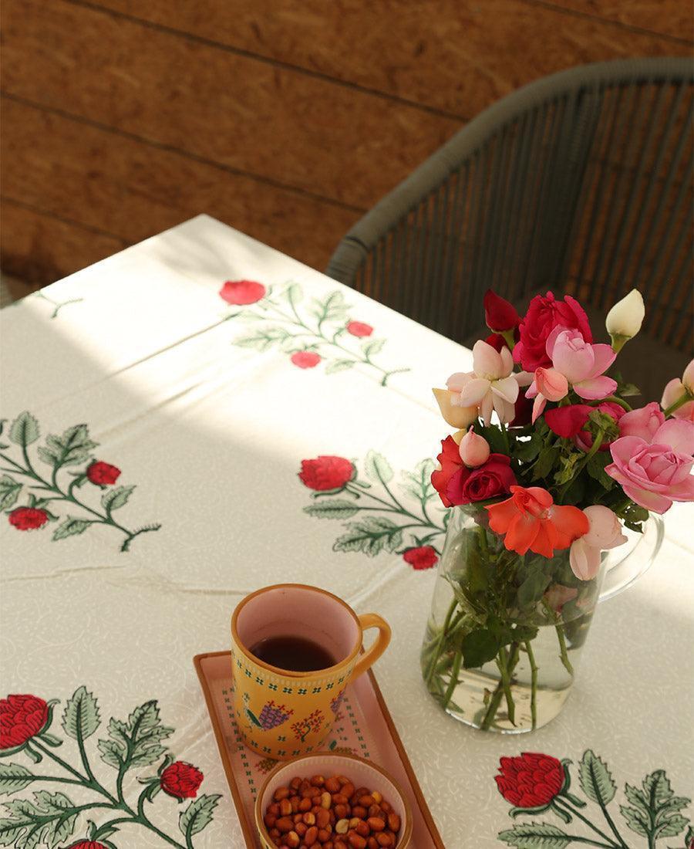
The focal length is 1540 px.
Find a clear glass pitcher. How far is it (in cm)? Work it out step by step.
Location: (514, 622)
Opposite edges: (438, 701), (658, 517)
Size in the image = sqrt((658 - 438)**2 + (701 - 517)**2) = 287 px
Actual size ~ 20.7 cm
Distance from the camera = focal length * actual size / size in the image = 1540 * 20.7 / 287 = 111.1 cm
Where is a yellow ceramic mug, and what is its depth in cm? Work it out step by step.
Location: (289, 691)
Opposite edges: (264, 754), (323, 591)
Size in the image = sqrt((323 - 264)**2 + (754 - 591)**2) = 173 px
Actual size ~ 12.5 cm
Distance from the camera = focal length * actual size / size in the image = 1540 * 12.5 / 173 = 111.3 cm
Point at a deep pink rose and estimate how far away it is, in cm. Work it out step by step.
Location: (578, 421)
Opposite edges: (547, 424), (621, 418)
Size in the image = sqrt((621 - 547)**2 + (424 - 418)**2) = 74 px
Actual size ~ 4.7 cm
Distance from the camera = focal length * actual size / size in the image = 1540 * 4.7 / 74 = 97.8 cm
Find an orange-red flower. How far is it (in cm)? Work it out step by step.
Location: (536, 522)
Opposite edges: (485, 509), (587, 531)
Size in the image = sqrt((587 - 485)**2 + (531 - 509)**2) = 104 px
Actual size ~ 6.6 cm
Distance from the camera = focal length * actual size / size in the image = 1540 * 6.6 / 104 = 97.7 cm
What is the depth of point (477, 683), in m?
1.14
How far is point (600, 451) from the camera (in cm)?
99.6
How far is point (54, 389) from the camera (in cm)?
144.3
